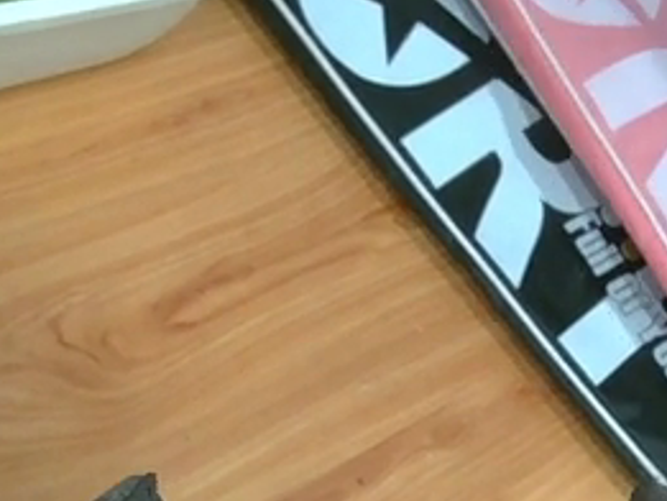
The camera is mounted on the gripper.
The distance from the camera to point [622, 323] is 20.2 in.
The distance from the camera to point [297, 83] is 21.0 in.
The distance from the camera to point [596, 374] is 19.6 in.
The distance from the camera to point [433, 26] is 21.4 in.
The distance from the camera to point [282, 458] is 17.4 in.
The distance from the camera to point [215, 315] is 18.1 in.
